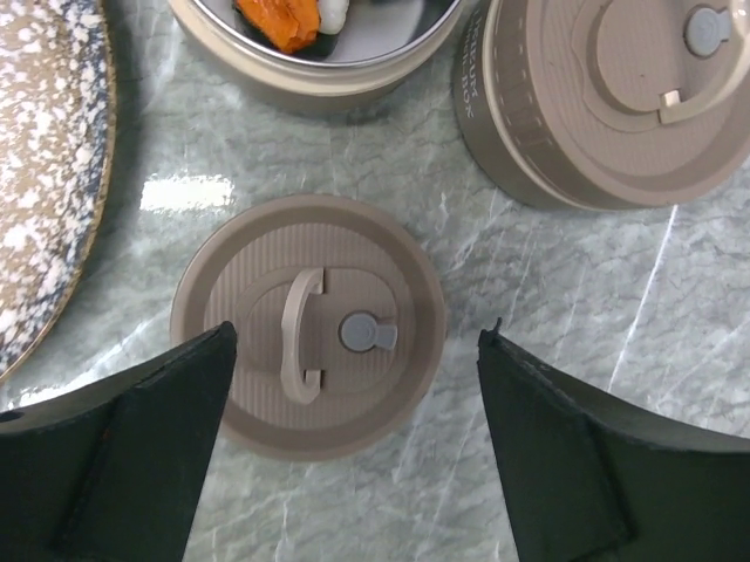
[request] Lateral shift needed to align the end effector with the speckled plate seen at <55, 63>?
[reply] 11.1 centimeters to the left.
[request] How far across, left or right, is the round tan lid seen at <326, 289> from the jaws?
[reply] 1.4 centimeters to the left.
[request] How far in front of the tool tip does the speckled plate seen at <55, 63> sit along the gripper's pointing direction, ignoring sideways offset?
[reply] 8.4 centimeters.
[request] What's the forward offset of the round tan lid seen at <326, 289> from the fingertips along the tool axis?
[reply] 4.0 centimeters.
